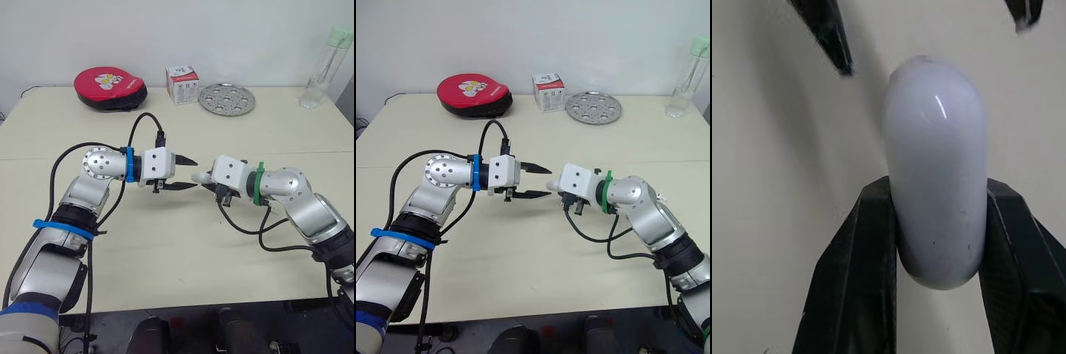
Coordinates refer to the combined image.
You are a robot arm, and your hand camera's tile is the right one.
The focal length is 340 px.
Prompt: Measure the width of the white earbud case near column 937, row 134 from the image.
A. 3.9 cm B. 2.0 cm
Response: B. 2.0 cm

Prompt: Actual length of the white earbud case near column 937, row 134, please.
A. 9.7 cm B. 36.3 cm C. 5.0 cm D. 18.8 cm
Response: C. 5.0 cm

